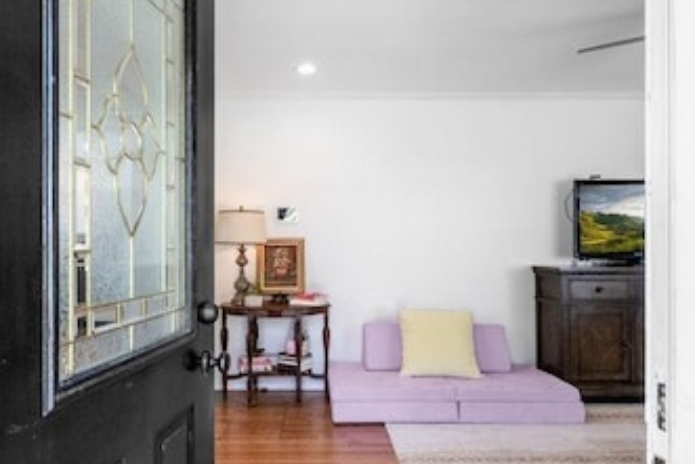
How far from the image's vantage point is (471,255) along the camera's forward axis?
17.7 feet

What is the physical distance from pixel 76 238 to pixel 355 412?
135 inches

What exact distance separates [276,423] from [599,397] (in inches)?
95.8

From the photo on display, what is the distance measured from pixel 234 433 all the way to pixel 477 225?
2.62 meters

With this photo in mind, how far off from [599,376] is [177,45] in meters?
4.26

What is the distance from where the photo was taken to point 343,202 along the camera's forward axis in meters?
5.35

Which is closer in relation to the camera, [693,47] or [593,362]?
[693,47]

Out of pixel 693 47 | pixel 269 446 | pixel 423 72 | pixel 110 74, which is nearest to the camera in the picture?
pixel 693 47

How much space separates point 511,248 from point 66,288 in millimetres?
4695

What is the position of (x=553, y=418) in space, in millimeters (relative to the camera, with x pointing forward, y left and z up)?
(4374, -1374, -1258)

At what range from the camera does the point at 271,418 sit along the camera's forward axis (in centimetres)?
441

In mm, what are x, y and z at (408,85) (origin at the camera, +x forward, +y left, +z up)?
(5043, -460, 1130)

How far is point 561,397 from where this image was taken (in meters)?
4.42

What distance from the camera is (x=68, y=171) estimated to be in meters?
1.09

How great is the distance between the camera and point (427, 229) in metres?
5.38

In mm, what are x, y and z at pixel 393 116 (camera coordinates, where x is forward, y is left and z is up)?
(5378, -370, 949)

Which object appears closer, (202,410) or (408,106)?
(202,410)

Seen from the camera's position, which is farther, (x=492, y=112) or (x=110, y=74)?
(x=492, y=112)

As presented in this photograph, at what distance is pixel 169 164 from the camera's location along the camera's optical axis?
1.57 meters

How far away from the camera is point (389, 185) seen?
17.6 feet

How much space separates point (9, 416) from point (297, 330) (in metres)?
4.18

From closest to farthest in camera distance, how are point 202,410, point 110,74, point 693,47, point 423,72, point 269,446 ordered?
point 693,47 < point 110,74 < point 202,410 < point 269,446 < point 423,72

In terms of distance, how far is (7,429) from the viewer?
2.83 ft
